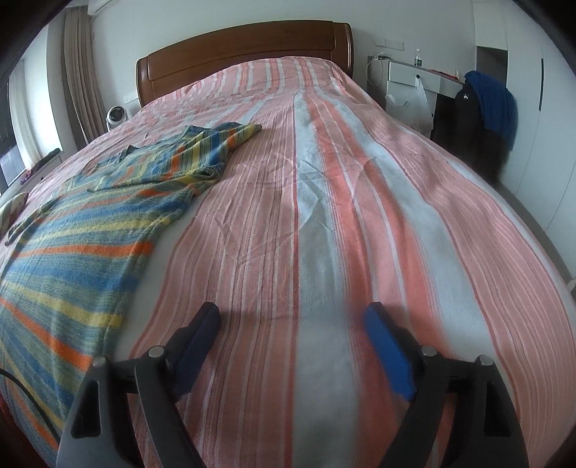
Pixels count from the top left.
1. Need the farther of point x=260, y=76 and the bed @ x=324, y=201 from the camera.
point x=260, y=76
2. How distant is the bed @ x=324, y=201 from point x=275, y=369?
121 mm
3. How much distance separates the camera from point x=275, y=369?
81 mm
4. In the actual world, point x=216, y=188 is how far from point x=260, y=76?
1244 mm
5. Point x=202, y=217 to point x=195, y=367, how far?
116 mm
6. Say the depth of point x=285, y=299.
106 mm
7. Camera distance of point x=195, y=367?
68 mm
8. Point x=202, y=217 or point x=239, y=429, which one's closer?
point x=239, y=429
